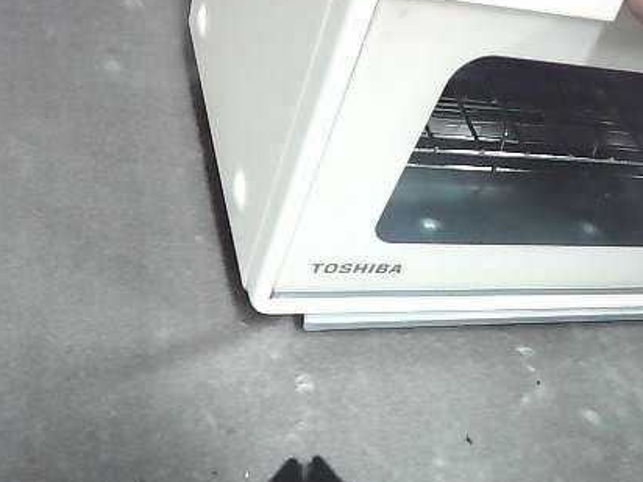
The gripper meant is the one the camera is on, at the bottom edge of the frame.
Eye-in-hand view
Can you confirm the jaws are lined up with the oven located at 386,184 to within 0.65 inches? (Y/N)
N.
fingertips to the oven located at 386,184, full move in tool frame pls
Right: 1.1 inches; up: 0.9 inches; forward: 6.0 inches.
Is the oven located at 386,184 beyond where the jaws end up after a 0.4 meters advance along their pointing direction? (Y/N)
N.
